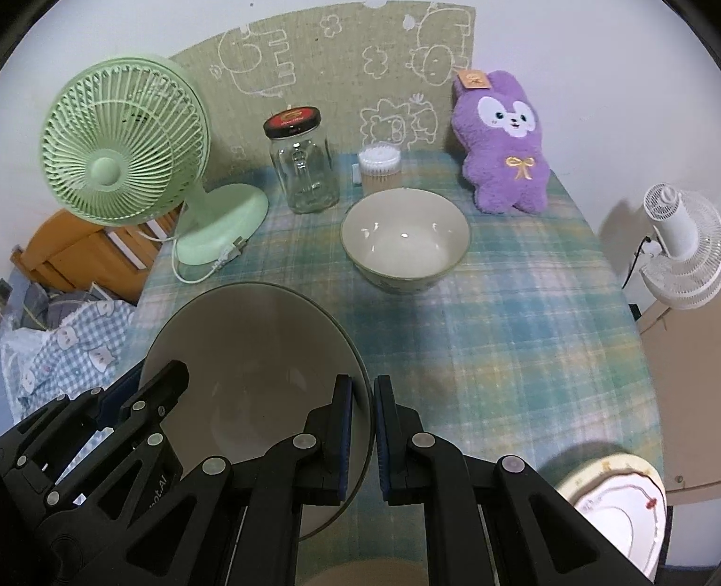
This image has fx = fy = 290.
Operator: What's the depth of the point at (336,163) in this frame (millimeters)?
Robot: 449 mm.
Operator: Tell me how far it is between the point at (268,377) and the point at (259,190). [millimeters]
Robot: 371 mm.
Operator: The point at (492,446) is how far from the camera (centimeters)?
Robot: 21 cm.
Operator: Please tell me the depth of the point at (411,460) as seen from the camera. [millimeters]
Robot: 70 mm.
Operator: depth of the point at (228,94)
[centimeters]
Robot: 34 cm.
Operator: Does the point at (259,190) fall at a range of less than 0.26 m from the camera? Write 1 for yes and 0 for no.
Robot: 0
